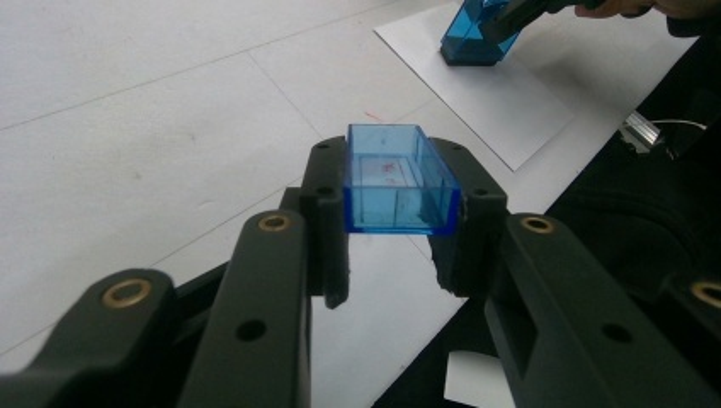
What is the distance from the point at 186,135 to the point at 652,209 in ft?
1.003

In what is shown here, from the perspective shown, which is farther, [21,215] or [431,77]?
[431,77]

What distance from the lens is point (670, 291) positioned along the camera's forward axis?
0.210 feet

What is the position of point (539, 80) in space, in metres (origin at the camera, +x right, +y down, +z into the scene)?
(0.154, -0.104, 0.311)

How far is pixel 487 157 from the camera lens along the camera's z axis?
0.824 feet

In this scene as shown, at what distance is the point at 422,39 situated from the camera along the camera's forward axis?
288 millimetres

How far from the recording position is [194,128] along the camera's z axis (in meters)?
0.195

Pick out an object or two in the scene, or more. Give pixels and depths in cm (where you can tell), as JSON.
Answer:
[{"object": "clear blue cap", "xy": [397, 179]}, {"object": "paper", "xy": [510, 97], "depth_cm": 28.8}, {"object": "stamp", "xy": [471, 34], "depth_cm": 26.1}]

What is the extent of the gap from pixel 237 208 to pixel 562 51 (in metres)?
0.331

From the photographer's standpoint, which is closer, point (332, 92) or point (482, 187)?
point (482, 187)

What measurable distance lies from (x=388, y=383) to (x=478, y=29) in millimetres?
236

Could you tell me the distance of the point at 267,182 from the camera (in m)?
0.193

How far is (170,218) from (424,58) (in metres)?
0.210

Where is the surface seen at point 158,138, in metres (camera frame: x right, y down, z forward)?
(-0.102, -0.033, 0.186)

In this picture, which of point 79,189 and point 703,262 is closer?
point 79,189

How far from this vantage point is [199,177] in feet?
0.601

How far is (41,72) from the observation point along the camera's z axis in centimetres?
18.4

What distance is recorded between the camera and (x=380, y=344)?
173 millimetres
